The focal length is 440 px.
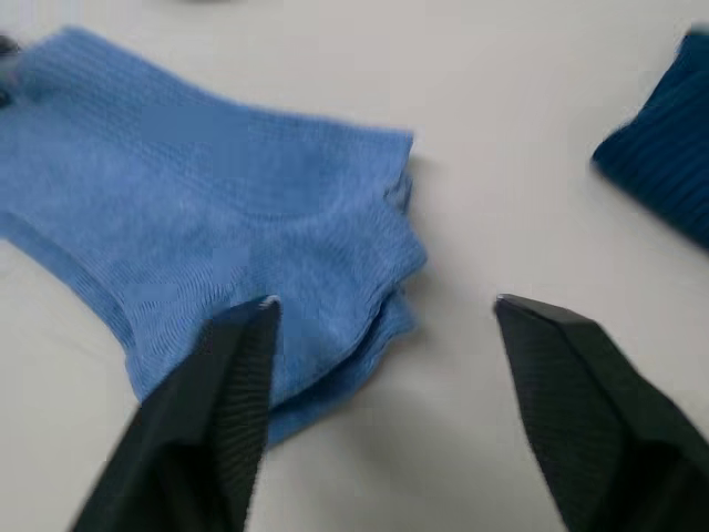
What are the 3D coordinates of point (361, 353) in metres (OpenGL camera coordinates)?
(0.001, -0.024, -0.122)

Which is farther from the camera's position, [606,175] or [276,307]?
[606,175]

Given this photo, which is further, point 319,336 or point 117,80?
point 117,80

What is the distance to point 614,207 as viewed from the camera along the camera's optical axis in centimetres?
13.8

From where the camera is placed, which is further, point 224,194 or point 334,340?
point 224,194

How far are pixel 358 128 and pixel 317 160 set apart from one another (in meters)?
0.018

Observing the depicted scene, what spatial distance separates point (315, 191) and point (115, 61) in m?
0.116

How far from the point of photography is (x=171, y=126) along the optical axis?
0.174 meters

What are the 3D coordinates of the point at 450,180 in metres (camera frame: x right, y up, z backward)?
(0.031, 0.029, -0.145)

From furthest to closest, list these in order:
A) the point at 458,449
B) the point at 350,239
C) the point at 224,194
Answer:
the point at 224,194 → the point at 350,239 → the point at 458,449

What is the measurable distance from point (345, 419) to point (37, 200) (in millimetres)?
151

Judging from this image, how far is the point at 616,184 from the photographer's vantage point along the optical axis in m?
0.141

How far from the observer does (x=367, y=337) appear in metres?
0.123

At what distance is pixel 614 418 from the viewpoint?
0.201ft

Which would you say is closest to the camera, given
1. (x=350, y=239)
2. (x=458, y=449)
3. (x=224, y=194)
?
(x=458, y=449)

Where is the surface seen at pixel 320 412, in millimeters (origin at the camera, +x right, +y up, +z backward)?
(-10, -39, -116)

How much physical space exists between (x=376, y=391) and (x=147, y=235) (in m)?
0.100

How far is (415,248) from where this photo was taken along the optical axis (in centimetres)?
12.0

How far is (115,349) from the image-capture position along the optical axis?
132 millimetres

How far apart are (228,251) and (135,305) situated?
3.5 centimetres

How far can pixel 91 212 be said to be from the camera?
0.164 metres

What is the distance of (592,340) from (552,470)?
24 mm

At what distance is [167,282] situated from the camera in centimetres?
14.4
